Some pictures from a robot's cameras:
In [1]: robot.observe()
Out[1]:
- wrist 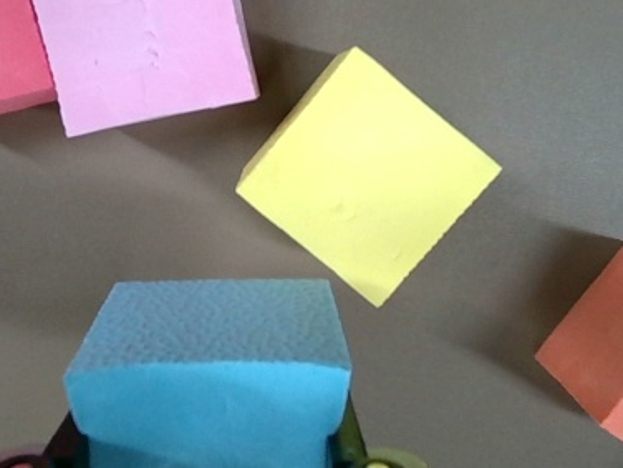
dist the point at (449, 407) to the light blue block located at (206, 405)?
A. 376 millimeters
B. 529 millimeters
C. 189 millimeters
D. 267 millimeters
C.
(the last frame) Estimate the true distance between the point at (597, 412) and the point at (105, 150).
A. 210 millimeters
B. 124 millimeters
A.
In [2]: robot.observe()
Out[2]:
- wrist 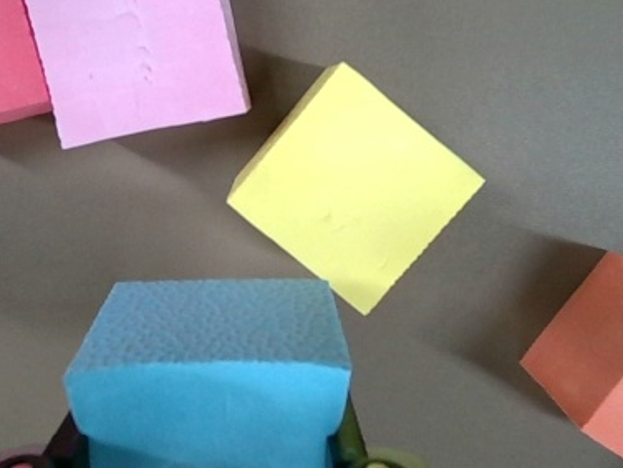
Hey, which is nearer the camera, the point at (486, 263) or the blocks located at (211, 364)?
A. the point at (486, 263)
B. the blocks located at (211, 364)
B.
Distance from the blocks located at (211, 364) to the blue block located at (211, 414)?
11 millimeters
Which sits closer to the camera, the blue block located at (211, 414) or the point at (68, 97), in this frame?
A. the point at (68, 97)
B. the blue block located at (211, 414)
B.
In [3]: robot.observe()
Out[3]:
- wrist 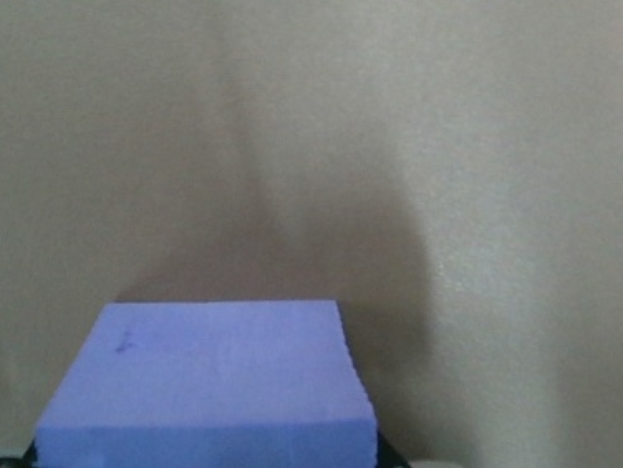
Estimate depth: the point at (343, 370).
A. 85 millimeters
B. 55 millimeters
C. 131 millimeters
C.
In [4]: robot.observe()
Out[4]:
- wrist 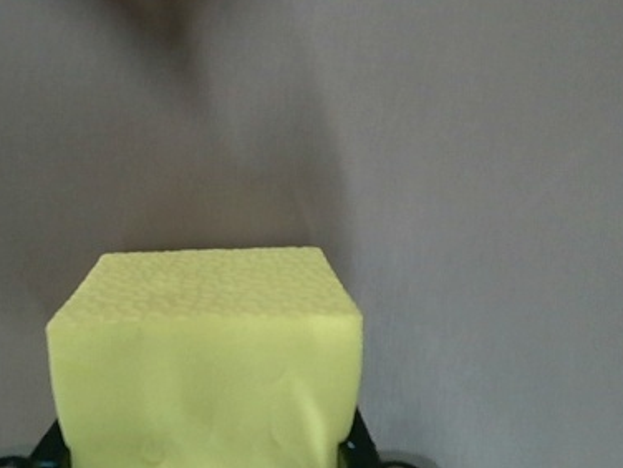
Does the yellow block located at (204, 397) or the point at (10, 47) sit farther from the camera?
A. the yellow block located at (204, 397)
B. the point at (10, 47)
B.
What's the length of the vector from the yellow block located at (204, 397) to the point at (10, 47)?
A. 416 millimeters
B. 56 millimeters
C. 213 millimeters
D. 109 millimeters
D.
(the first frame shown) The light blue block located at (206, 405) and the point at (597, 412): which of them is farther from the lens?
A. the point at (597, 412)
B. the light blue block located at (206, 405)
A.
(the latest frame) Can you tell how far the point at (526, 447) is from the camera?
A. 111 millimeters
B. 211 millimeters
B.
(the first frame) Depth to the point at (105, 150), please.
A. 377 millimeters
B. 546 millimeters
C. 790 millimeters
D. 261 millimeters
D.
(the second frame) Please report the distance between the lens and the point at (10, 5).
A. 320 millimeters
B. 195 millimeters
B.
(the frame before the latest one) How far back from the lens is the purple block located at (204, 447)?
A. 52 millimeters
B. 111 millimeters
B.
